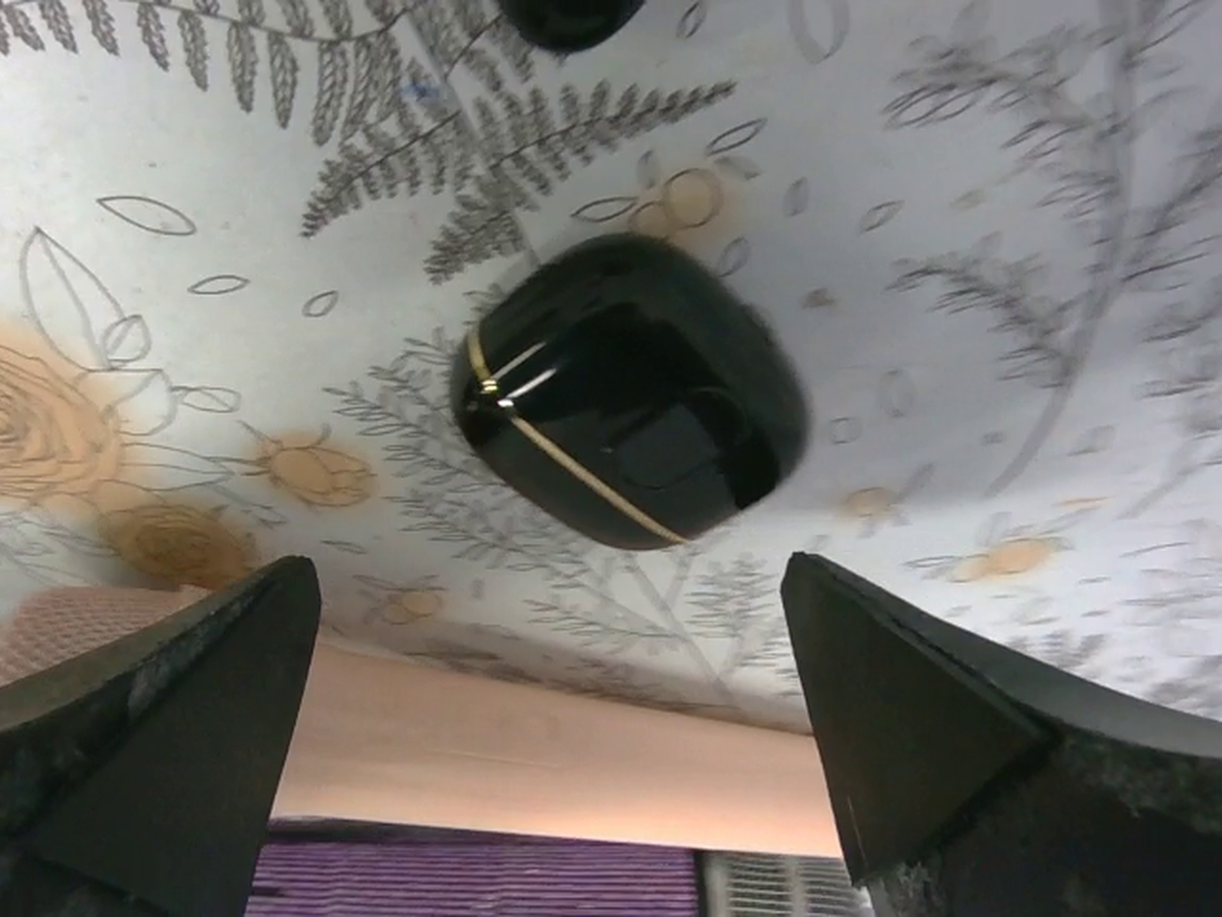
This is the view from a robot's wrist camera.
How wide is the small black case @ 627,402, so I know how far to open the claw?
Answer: 4.2 cm.
